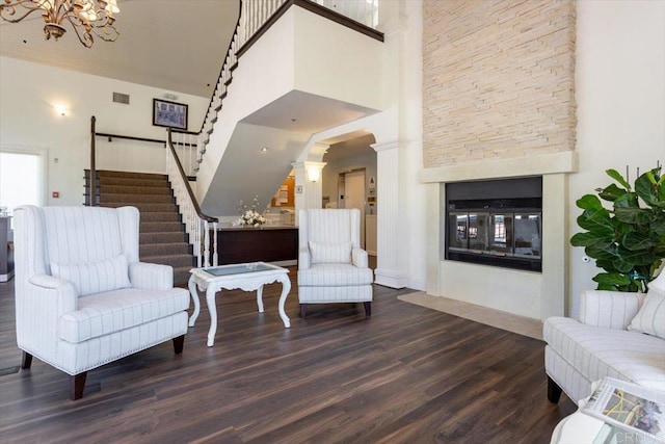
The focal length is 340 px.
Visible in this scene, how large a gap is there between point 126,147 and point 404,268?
6903 mm

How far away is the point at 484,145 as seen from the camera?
3.86 meters

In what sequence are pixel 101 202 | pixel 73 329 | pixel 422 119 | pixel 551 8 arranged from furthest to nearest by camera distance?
1. pixel 101 202
2. pixel 422 119
3. pixel 551 8
4. pixel 73 329

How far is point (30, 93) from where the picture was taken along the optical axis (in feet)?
21.9

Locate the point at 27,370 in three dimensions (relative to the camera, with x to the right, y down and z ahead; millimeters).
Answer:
(-2089, 1018, 2316)

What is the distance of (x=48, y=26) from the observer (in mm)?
3240

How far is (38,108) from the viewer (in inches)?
265

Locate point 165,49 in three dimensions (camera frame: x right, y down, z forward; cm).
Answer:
(-337, -349, 684)

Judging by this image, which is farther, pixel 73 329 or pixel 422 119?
pixel 422 119

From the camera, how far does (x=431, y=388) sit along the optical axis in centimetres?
213

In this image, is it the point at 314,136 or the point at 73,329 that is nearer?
the point at 73,329

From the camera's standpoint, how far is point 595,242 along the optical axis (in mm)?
2459

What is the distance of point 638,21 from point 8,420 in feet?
17.2

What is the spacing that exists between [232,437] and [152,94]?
8541 mm

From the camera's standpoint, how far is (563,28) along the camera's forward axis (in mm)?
3189

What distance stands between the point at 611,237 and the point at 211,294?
3063 mm

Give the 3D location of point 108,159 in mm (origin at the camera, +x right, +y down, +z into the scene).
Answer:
(-5018, -1397, 7578)

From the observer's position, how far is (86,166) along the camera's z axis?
7246 mm

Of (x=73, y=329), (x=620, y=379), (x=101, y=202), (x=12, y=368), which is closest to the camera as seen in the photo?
(x=620, y=379)

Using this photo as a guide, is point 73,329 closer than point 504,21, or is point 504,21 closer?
point 73,329

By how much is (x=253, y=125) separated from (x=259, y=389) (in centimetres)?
437

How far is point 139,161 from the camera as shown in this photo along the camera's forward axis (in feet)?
26.1

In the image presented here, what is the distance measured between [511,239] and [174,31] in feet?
22.2
